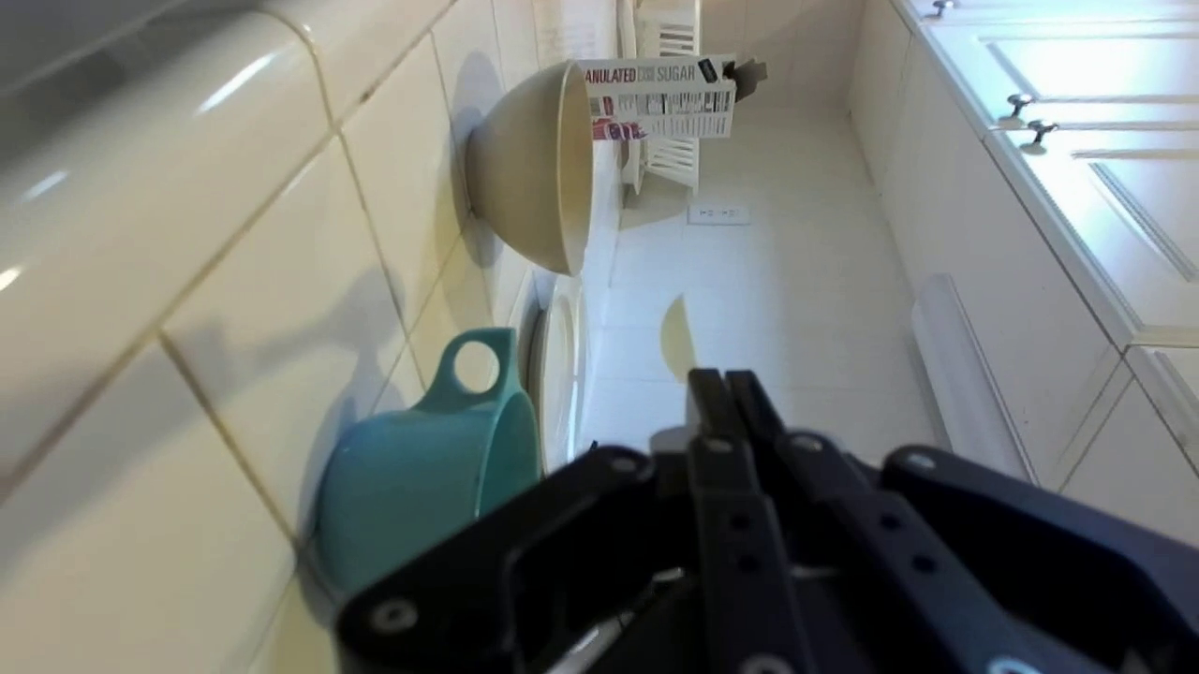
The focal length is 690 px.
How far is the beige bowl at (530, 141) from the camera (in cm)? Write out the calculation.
Physical size ≈ 9.6 cm
Edges: (529, 79), (529, 258)
Apparent size = 258 − 79 = 179 px
Depth = focal length × physical size ÷ apparent size = 690 × 9.6 ÷ 179 = 37.0 cm
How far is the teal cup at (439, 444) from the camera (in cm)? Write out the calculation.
Physical size ≈ 8.7 cm
Edges: (317, 520), (525, 392)
Apparent size = √((525 − 317)² + (520 − 392)²) = 244 px
Depth = focal length × physical size ÷ apparent size = 690 × 8.7 ÷ 244 = 24.6 cm
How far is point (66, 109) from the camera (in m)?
0.16
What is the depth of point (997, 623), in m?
0.07
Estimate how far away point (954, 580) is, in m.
0.08
